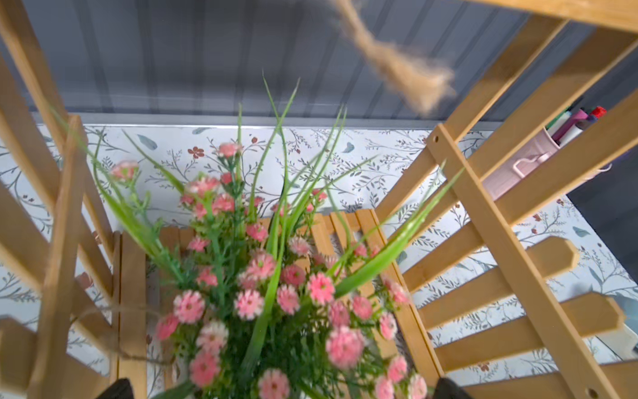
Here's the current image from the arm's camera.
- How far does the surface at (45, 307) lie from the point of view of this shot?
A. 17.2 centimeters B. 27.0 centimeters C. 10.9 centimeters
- C.
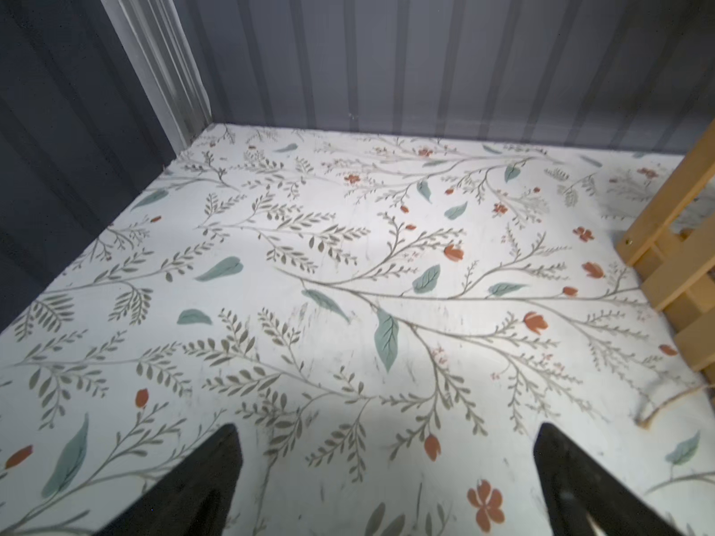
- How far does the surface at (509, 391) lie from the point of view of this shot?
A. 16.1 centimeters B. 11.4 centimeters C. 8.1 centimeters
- A.
